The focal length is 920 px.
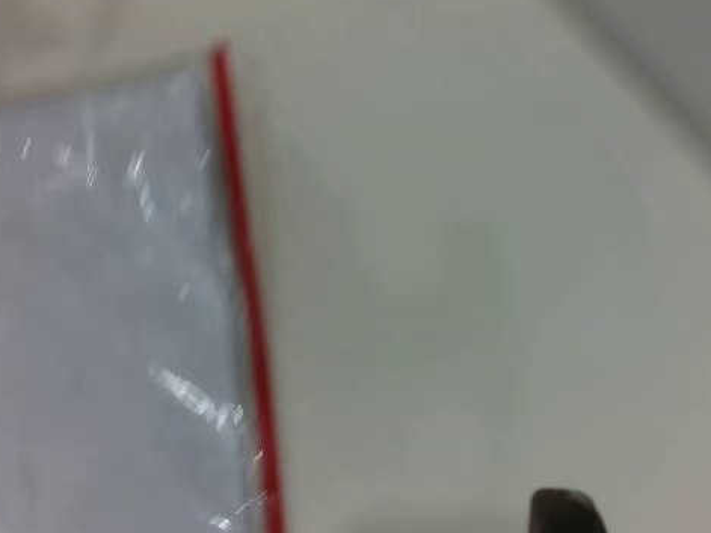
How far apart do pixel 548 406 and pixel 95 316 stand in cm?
24.5

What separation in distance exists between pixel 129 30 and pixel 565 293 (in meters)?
0.286

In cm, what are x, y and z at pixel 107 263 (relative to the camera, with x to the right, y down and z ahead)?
(-13.2, -0.1, 49.4)

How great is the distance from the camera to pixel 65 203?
501 millimetres

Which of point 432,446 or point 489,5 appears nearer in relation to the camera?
point 432,446

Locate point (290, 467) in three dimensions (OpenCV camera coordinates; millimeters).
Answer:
(-34, 104, 474)

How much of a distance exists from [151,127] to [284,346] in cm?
14.3

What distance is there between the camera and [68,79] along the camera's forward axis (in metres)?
0.520

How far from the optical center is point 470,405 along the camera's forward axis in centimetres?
48.9

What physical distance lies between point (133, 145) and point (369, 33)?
0.494ft

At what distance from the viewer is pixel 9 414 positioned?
0.472 meters

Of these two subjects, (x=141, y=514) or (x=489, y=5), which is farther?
(x=489, y=5)

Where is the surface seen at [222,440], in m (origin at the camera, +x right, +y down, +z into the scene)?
(-0.069, 0.090, 0.475)

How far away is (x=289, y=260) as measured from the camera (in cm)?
50.2

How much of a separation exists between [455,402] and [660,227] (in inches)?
6.21

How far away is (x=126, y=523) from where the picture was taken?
1.514 feet

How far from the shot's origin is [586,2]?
1.848ft

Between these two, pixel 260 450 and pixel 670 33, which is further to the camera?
pixel 670 33

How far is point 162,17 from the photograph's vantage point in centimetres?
53.3

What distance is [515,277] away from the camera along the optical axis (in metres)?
0.508

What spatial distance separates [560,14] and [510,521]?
0.300 metres
